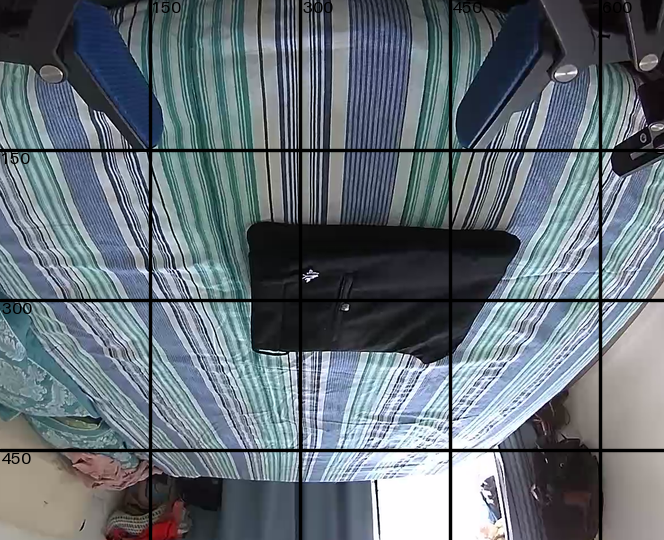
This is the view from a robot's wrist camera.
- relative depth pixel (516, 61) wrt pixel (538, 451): -72.5 inches
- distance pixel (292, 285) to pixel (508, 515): 113.9 inches
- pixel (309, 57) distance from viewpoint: 9.8 inches
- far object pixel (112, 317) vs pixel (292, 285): pixel (112, 317)
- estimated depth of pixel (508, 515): 77.5 inches
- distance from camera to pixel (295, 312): 16.3 inches
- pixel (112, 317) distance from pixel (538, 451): 103.4 inches
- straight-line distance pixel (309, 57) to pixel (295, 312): 11.1 inches
